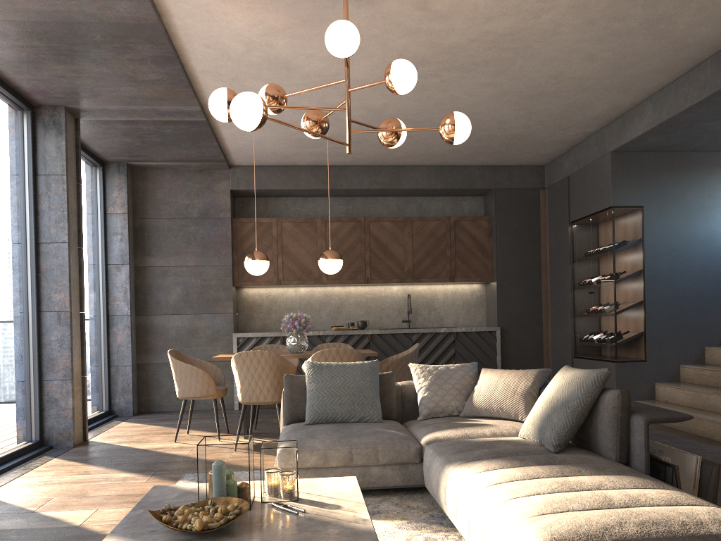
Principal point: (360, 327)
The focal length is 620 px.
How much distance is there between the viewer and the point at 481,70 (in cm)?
502

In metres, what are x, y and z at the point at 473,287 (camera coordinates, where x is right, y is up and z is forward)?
(1.56, 0.55, 8.58)

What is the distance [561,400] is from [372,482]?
3.87 ft

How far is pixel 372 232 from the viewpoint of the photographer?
810cm

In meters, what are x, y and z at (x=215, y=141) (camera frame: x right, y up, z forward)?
(-1.54, 1.98, 6.60)

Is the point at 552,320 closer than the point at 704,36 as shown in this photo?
No

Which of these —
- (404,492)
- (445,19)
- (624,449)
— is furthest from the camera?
(445,19)

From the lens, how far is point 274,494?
2.50 metres

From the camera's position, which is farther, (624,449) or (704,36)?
(704,36)

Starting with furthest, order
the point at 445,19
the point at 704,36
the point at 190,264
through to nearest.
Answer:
the point at 190,264, the point at 704,36, the point at 445,19

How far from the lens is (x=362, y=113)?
5.99 meters

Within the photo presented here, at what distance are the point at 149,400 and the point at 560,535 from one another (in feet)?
21.7

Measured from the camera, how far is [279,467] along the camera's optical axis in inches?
98.6

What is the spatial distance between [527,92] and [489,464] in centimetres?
393

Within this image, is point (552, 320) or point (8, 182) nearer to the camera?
point (8, 182)

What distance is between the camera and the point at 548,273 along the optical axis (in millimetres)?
8092

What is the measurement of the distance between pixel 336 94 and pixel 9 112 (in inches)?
106

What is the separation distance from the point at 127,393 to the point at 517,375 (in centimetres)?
498

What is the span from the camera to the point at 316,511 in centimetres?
237

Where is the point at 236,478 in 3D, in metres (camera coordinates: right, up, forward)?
(-0.48, -0.58, 2.40)

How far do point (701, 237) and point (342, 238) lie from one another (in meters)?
4.12

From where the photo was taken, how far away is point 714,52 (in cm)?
479

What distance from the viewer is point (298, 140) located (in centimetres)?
681
